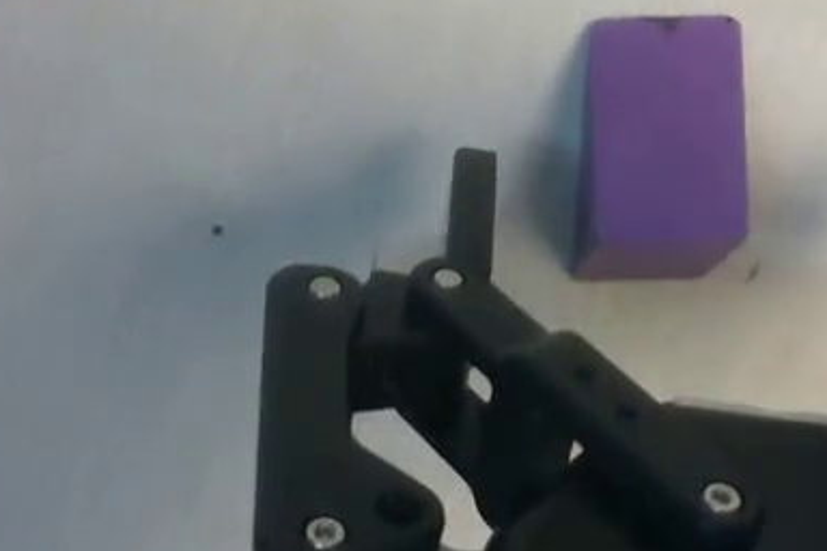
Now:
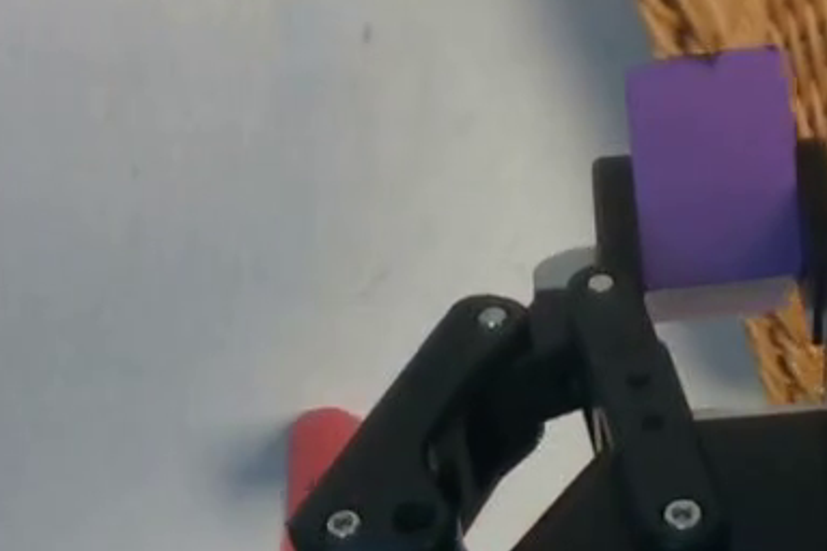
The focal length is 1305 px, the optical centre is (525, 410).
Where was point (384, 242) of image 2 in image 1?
hidden
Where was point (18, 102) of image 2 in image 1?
hidden
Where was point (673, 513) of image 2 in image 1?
moved
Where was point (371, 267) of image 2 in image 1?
hidden
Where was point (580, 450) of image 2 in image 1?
out of view
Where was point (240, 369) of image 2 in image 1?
out of view
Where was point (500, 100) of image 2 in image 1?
out of view
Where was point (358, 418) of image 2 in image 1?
out of view
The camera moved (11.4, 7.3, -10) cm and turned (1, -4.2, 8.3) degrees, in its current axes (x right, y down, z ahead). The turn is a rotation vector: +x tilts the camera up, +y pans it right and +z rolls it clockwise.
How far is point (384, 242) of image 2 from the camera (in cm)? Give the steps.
Same point in image 1: hidden, so can't triangulate
Depth by eye ≈ 42.4 cm
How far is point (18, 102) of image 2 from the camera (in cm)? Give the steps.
Same point in image 1: hidden, so can't triangulate
Depth by eye ≈ 38.1 cm
